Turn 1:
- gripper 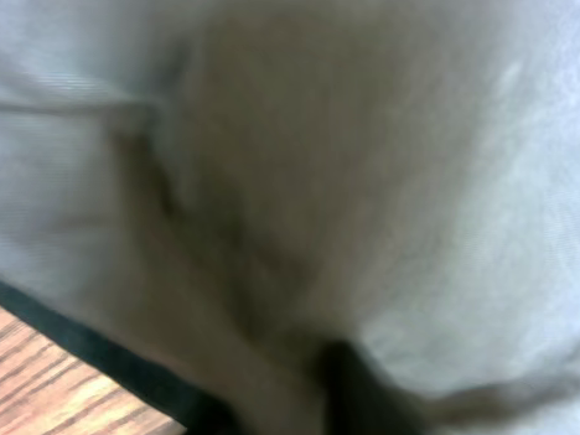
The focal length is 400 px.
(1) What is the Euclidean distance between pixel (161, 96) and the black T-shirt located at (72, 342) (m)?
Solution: 0.074 m
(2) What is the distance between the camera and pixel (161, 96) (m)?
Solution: 0.101 m
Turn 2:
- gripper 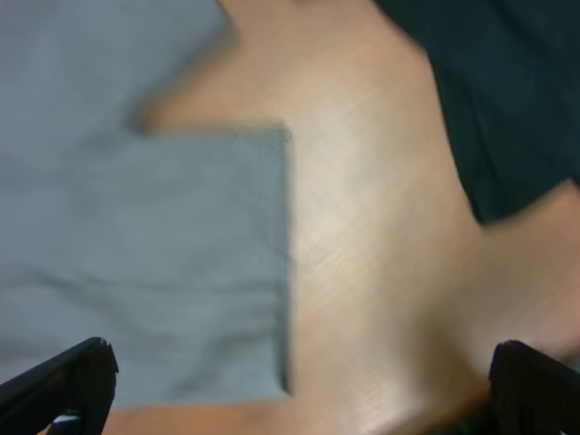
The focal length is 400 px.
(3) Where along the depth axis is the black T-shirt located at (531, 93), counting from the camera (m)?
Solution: 0.343 m
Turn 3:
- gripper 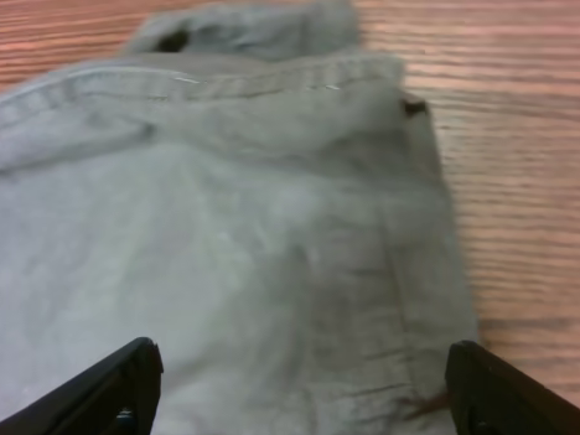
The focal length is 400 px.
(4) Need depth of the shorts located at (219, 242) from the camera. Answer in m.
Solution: 0.191 m
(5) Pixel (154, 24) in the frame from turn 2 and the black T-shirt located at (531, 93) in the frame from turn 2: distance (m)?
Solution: 0.376 m
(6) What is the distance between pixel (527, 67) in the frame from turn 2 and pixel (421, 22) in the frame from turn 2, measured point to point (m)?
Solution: 0.101 m
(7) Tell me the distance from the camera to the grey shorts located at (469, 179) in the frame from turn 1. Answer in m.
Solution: 0.116 m
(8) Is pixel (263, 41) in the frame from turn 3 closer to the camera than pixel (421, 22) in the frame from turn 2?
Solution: yes
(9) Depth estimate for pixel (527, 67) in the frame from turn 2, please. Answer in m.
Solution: 0.343 m
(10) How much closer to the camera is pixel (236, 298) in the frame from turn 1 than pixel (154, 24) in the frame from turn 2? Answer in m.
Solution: 0.307 m
